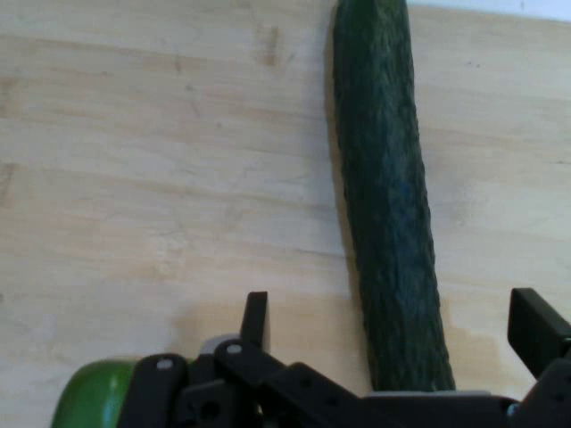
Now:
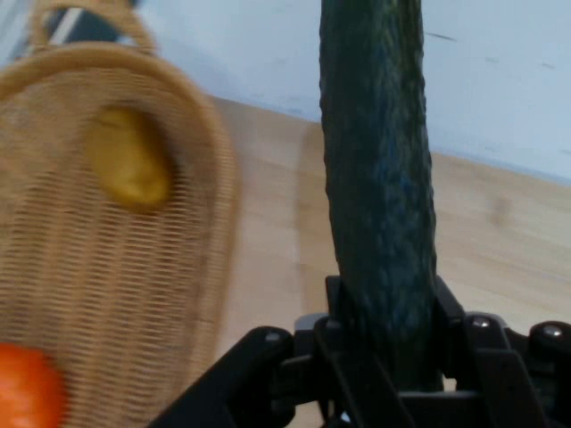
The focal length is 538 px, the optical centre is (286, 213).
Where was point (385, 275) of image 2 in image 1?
moved
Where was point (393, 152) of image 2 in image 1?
moved
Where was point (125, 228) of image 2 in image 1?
out of view
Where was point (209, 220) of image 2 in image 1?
out of view
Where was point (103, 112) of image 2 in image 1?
out of view
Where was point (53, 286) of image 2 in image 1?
out of view
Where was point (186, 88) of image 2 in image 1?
out of view
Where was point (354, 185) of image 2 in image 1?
moved
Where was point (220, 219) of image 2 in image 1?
out of view
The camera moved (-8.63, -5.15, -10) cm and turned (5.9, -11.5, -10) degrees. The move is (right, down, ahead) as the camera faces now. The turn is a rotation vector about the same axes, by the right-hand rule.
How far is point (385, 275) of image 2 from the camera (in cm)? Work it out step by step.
Match in image 1: it moved, so can't triangulate
Estimated depth ≈ 14.3 cm
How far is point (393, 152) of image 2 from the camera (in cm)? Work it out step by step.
Match in image 1: it moved, so can't triangulate
Estimated depth ≈ 14.4 cm
